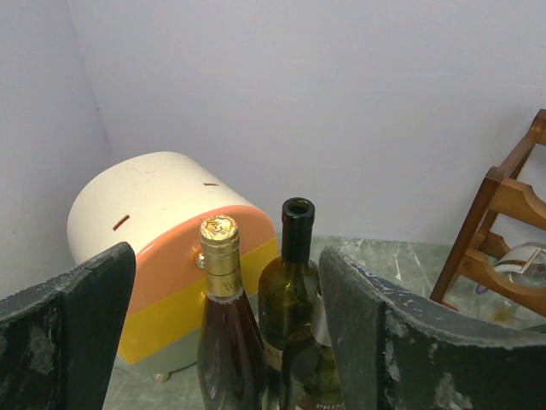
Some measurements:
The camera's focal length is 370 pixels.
distance gripper fingertips→the dark wine bottle at x=288, y=278? A rough figure will do.
=> 22 cm
How far the fingers are from the dark green bottle at x=310, y=377? A rough figure will do.
=> 22 cm
